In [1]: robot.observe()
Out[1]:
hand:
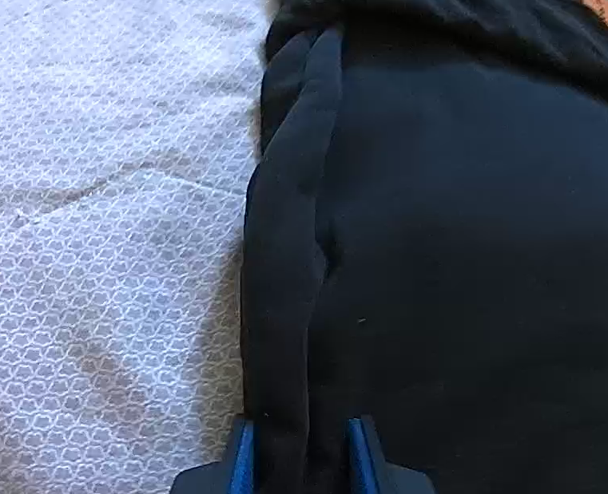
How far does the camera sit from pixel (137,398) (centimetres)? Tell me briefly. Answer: The camera is 11.3 centimeters from pixel (137,398).
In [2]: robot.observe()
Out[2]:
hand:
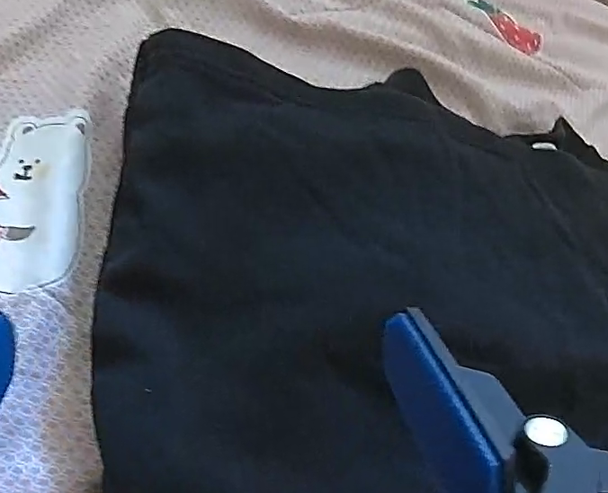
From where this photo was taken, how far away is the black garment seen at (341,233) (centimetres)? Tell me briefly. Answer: 21.3 centimeters.
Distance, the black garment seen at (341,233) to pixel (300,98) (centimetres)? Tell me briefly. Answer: About 7.0 centimeters apart.
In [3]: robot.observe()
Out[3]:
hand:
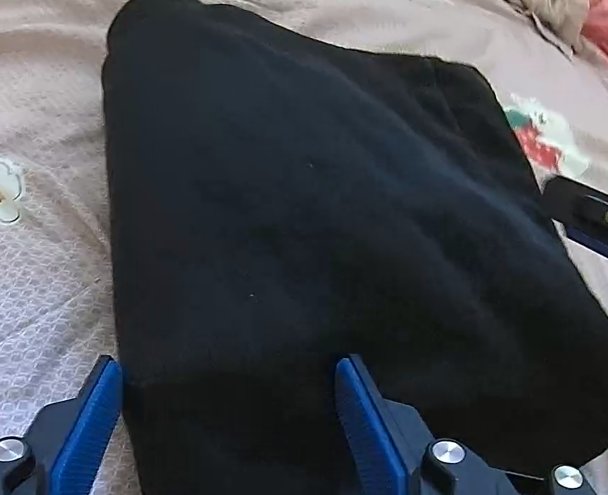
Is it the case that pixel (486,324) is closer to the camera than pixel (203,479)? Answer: No.
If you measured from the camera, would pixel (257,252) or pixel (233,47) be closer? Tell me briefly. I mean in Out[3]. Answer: Pixel (257,252), I think.
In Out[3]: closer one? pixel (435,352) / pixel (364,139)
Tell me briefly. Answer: Looks like pixel (435,352).
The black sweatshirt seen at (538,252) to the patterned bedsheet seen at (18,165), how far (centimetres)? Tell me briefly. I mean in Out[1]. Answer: 16.7 centimeters
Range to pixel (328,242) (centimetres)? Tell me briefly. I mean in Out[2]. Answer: Approximately 20.9 centimeters.
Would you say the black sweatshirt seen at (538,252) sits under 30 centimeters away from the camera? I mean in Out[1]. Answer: Yes.
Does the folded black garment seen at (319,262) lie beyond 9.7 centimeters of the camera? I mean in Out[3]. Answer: Yes.
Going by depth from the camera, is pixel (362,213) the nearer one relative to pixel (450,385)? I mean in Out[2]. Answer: No.
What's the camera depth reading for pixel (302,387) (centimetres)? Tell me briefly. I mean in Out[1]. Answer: The camera is 11.1 centimeters from pixel (302,387).
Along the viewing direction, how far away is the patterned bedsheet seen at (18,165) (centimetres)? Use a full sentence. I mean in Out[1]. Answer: The camera is 13.6 centimeters from the patterned bedsheet seen at (18,165).
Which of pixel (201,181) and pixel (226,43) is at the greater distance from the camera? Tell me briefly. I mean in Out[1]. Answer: Farther: pixel (226,43)
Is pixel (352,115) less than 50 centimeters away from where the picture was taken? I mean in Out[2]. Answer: Yes.
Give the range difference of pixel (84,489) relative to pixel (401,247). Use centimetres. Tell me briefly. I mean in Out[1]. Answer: Approximately -3.5 centimeters.
